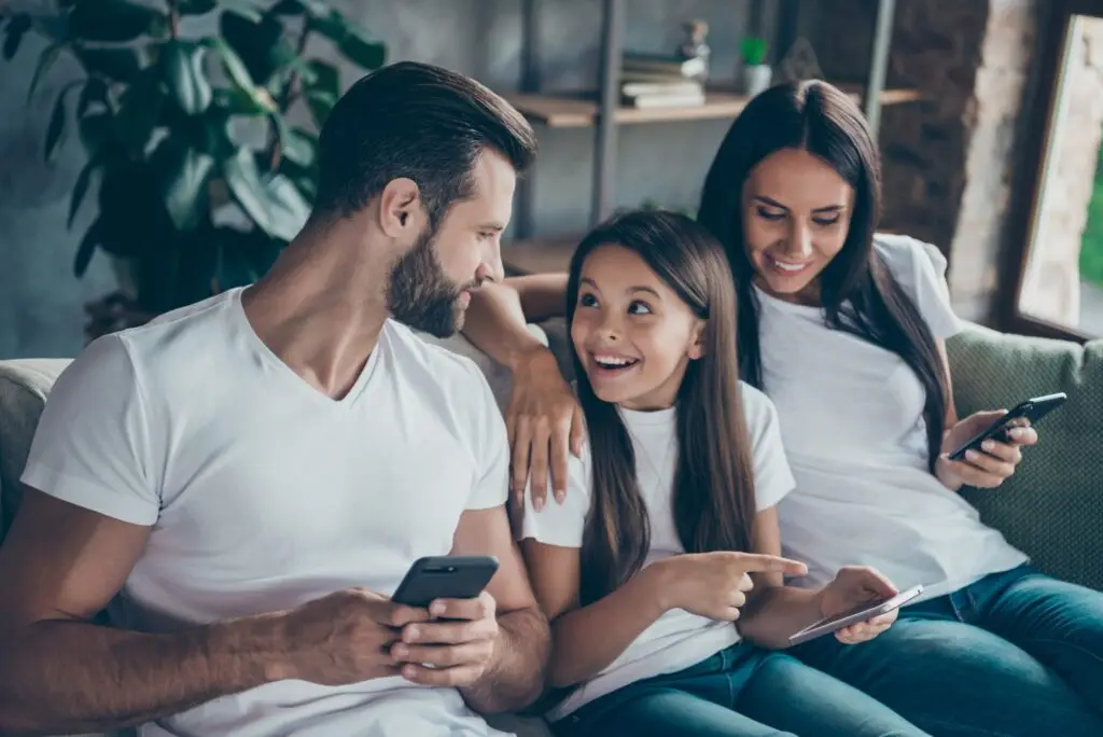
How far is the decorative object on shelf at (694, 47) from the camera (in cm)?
335.7
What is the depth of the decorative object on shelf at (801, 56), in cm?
382.6
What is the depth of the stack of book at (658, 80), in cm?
328.3
